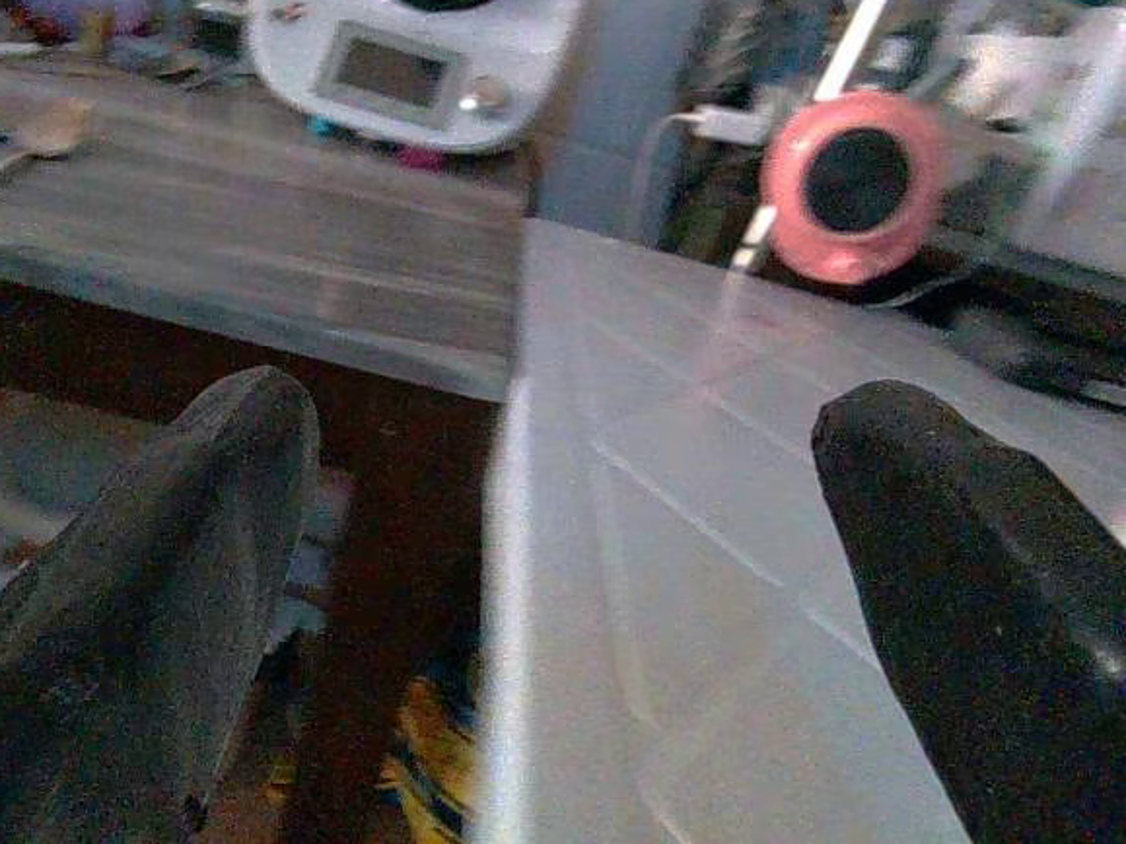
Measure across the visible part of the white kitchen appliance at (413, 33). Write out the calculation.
Physical size: about 29.3 cm
Edges: (244, 33), (576, 33)
Size in pixels = 576 - 244 = 332 px
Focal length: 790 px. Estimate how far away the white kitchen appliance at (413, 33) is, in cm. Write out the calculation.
Distance = focal length * physical size / size in pixels = 790 * 29.3 / 332 = 69.7 cm
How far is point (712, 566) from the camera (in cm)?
24.5
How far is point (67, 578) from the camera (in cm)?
6.0
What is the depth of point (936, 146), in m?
0.59
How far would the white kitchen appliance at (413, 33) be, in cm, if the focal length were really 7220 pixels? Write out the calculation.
Distance = focal length * physical size / size in pixels = 7220 * 29.3 / 332 = 637.2 cm
